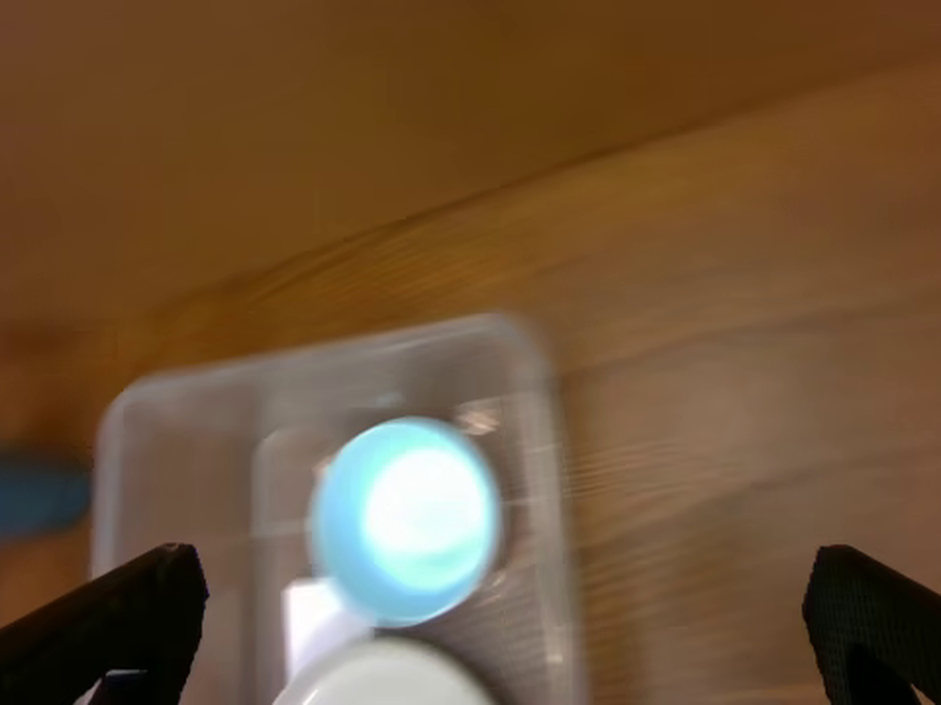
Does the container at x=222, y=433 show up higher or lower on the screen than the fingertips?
In the picture, the container at x=222, y=433 appears higher than the fingertips.
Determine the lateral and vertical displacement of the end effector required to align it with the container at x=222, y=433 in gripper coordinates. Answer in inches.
Move the gripper 8.1in left and 7.2in down.
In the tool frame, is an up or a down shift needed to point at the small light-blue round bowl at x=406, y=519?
Move the gripper down.
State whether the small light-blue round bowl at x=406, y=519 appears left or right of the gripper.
The answer is left.
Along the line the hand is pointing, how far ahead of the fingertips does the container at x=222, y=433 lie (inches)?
Roughly 13.1in ahead of the tips.
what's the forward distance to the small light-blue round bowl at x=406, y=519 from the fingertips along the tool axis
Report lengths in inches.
10.7in in the pointing direction.
